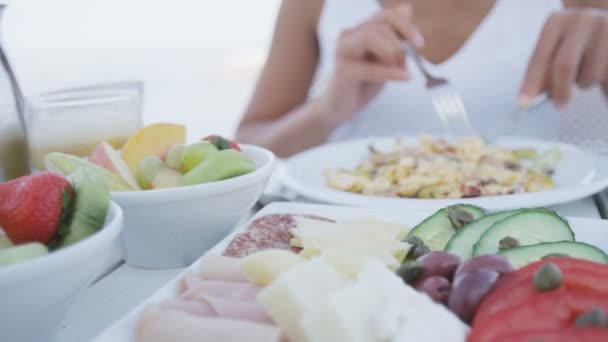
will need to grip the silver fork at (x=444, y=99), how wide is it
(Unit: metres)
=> 0.027 m
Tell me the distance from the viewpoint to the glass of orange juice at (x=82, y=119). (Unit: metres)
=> 0.684 m
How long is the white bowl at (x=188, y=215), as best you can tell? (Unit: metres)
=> 0.108 m
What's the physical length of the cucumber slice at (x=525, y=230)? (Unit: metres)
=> 0.055 m
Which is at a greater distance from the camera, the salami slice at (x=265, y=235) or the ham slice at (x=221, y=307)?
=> The salami slice
